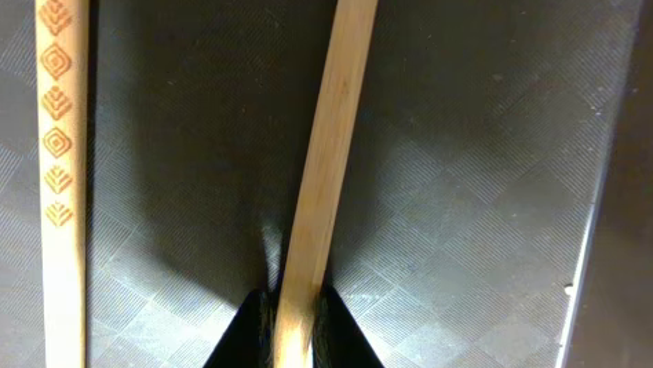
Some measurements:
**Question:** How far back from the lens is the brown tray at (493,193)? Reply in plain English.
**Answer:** 9.0 cm or so.

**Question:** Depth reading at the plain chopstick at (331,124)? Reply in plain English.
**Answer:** I'd estimate 8.2 cm.

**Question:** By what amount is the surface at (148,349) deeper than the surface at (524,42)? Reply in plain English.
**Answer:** Estimated 2.3 cm.

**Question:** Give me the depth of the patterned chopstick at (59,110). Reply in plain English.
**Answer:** The patterned chopstick at (59,110) sits about 7.5 cm away.

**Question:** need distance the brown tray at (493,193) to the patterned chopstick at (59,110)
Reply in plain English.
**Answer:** ~8.3 cm

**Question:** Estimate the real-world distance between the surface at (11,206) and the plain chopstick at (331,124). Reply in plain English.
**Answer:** About 6.6 cm.

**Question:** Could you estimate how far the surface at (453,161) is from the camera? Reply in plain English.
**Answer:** Looks like 8.7 cm.

